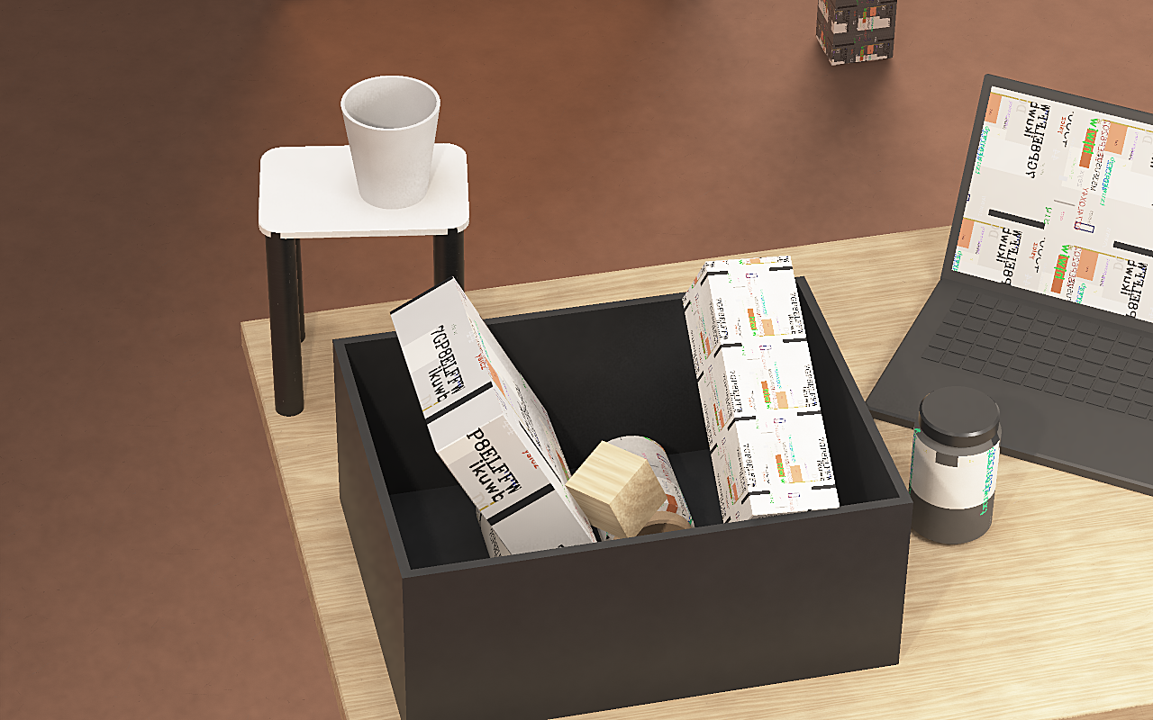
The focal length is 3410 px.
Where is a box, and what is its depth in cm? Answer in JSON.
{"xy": [758, 390], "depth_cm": 264.1}
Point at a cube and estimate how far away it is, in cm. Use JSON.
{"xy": [616, 490], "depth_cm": 265.5}
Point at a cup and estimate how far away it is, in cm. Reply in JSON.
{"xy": [391, 138], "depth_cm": 281.9}
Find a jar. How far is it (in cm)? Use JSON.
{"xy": [954, 464], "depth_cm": 278.5}
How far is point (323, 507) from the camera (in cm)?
287.7
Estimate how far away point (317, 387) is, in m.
3.005
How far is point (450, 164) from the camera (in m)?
2.930
